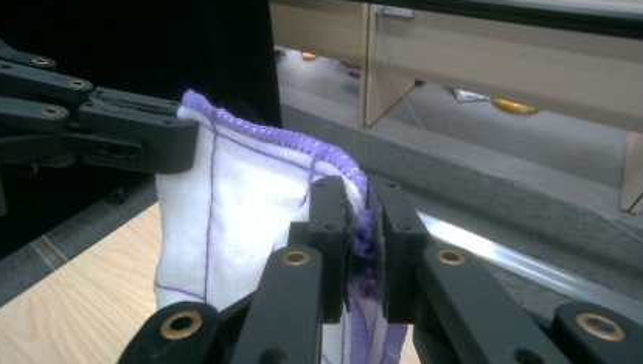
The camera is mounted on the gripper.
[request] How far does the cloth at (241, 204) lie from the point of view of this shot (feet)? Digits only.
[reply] 0.4
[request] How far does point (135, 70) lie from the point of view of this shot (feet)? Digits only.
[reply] 3.9
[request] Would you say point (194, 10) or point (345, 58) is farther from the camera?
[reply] point (345, 58)
